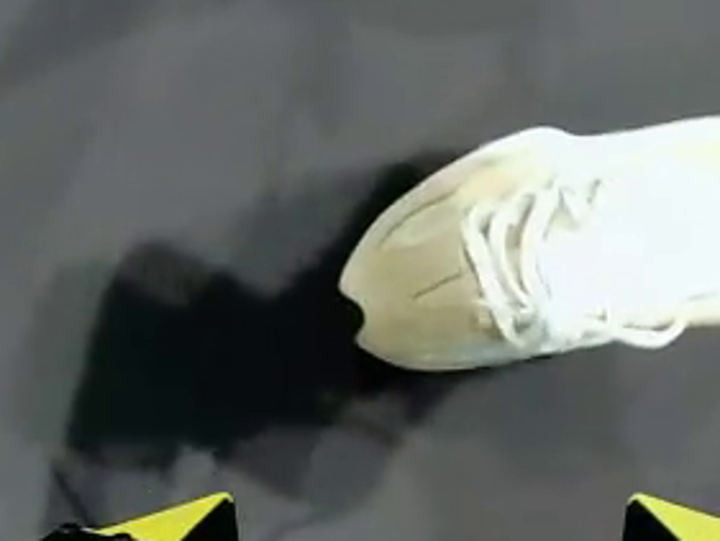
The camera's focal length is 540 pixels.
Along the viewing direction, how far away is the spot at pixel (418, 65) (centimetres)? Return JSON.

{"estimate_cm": 28.1}

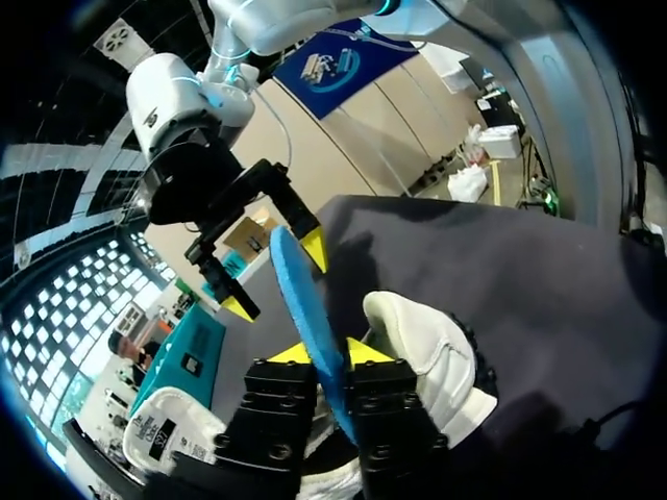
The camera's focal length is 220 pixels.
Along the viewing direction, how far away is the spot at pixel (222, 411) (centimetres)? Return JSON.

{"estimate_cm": 31.2}

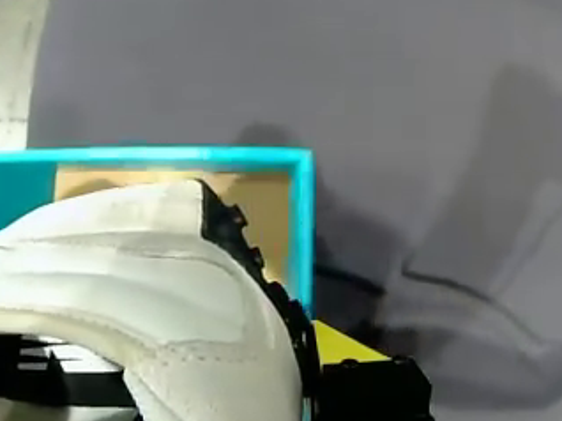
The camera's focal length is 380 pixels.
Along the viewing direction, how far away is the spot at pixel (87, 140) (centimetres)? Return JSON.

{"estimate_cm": 38.9}

